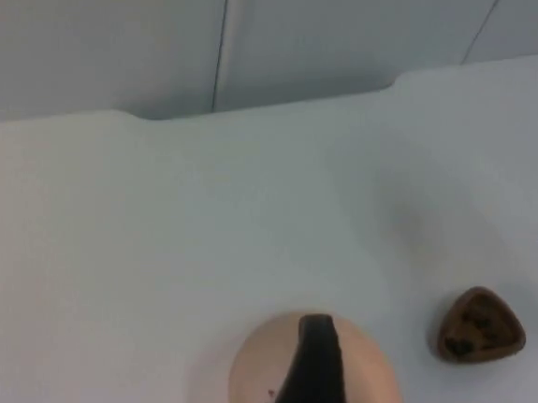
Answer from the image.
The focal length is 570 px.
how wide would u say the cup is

8.5 centimetres

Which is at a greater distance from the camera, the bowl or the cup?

the cup

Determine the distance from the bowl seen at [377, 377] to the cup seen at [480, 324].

16.8 centimetres

